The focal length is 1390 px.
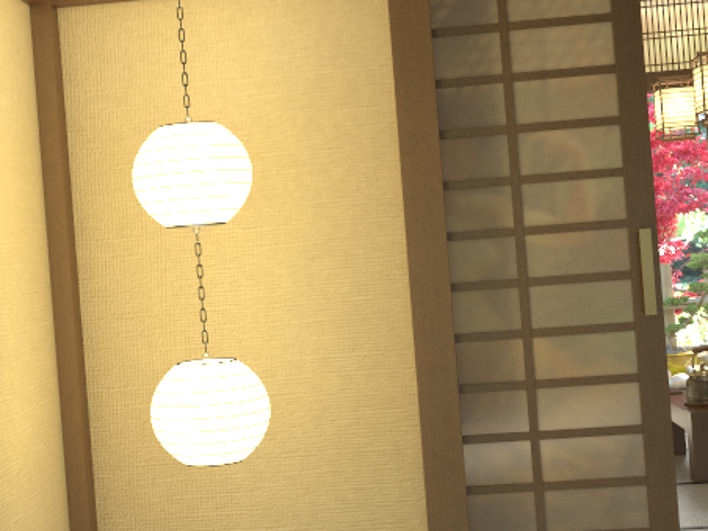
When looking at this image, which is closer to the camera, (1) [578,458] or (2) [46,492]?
(2) [46,492]

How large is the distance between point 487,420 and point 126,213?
1471 millimetres

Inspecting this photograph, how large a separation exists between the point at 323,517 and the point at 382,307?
76cm

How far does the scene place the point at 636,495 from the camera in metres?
4.94

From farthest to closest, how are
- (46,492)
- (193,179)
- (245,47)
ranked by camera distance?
(245,47)
(46,492)
(193,179)

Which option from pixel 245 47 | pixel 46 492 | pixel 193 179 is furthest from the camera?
pixel 245 47

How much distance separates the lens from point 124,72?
4844 millimetres

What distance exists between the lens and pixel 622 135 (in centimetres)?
491

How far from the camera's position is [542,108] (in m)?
4.93

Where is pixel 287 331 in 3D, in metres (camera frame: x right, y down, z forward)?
(-0.23, 0.23, 4.84)

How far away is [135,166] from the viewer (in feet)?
13.4

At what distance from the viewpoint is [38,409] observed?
4.49 m

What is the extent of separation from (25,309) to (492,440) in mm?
1700

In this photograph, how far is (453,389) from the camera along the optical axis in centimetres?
477

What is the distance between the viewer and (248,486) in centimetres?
485

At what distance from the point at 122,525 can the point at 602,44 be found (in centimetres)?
238

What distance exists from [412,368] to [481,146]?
823mm

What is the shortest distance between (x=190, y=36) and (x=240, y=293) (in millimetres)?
916

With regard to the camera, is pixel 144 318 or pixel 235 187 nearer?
pixel 235 187

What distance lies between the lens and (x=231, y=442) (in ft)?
13.2

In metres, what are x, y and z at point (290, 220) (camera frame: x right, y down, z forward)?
(-0.22, -0.16, 4.83)

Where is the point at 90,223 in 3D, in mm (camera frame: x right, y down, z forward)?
(-932, -149, 4858)

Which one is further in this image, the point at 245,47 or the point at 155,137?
the point at 245,47
